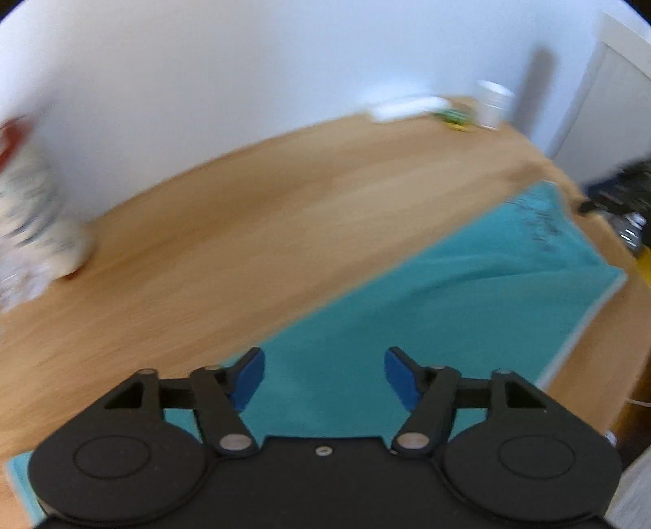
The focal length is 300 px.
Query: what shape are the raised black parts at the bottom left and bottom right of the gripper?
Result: round discs
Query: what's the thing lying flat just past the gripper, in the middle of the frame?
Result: a teal cloth
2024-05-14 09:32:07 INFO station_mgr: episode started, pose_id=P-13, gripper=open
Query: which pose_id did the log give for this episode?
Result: P-13
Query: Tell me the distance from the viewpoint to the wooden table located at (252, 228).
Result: Close to 32.1cm.
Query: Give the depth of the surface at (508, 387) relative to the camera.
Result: It's 8.1cm away.
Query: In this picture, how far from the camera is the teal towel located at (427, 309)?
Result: The teal towel located at (427, 309) sits about 27.2cm away.
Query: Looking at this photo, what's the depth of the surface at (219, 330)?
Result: About 26.4cm from the camera.
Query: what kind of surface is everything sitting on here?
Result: a light wooden tabletop
